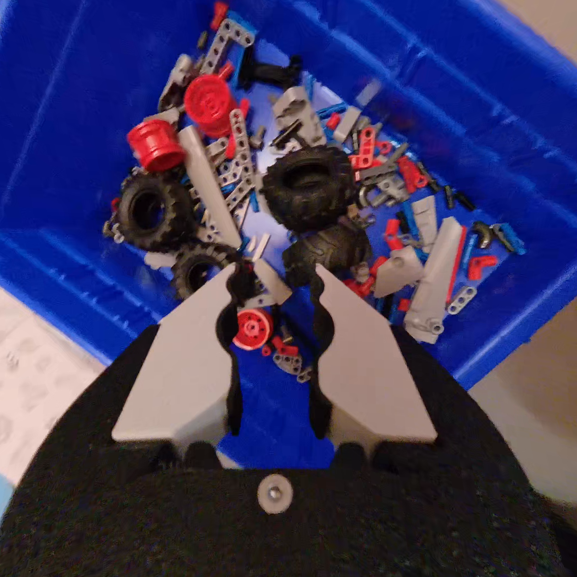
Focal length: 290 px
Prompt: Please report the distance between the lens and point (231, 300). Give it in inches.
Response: 4.1 in

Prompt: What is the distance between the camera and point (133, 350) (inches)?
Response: 3.2 in

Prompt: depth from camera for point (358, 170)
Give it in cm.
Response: 19.9 cm

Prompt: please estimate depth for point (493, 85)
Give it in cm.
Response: 12.2 cm

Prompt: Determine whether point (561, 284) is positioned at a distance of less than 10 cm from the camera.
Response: No

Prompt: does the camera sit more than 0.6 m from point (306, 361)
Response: No

